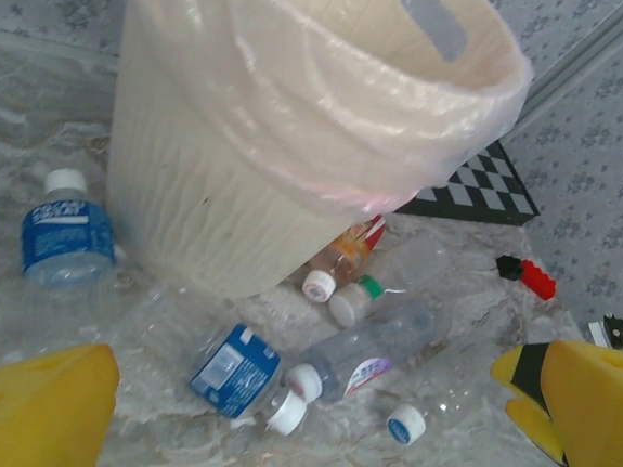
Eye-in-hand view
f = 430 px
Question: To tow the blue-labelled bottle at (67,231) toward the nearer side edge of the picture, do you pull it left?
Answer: yes

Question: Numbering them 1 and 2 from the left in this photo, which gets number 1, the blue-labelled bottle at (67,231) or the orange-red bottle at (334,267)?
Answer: the blue-labelled bottle

